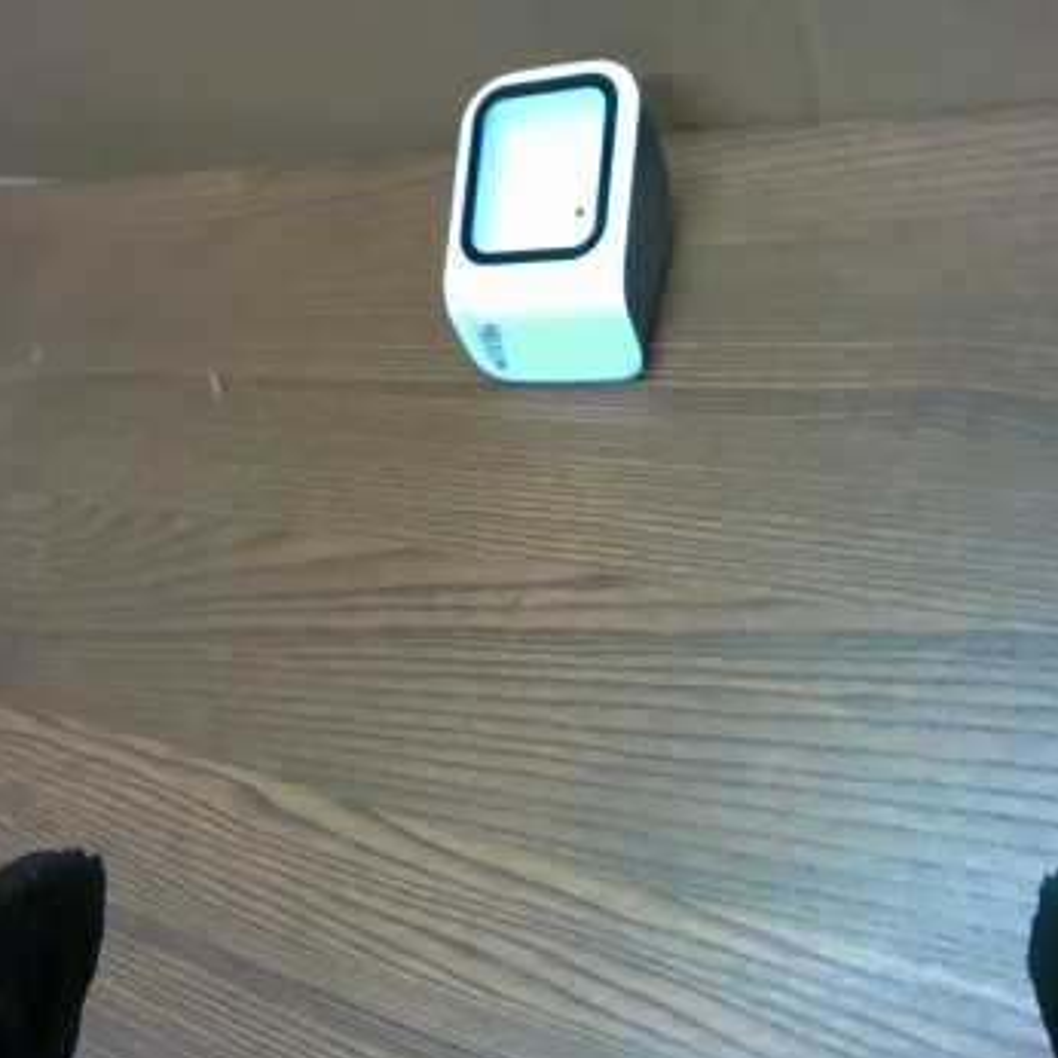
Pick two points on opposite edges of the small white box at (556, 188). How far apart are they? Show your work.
True span ≈ 14.0 cm
Opposite edges: (556, 65), (556, 380)
Span in pixels = 380 - 65 = 315 px
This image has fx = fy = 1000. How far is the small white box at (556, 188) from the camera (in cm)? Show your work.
Distance from the camera = focal length * true span / span in pixels = 1000 * 14.0 / 315 = 44.4 cm
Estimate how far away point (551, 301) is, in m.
0.432
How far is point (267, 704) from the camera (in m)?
0.468
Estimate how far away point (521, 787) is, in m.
0.404
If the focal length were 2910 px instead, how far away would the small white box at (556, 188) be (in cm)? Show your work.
Distance from the camera = focal length * true span / span in pixels = 2910 * 14.0 / 315 = 129.3 cm
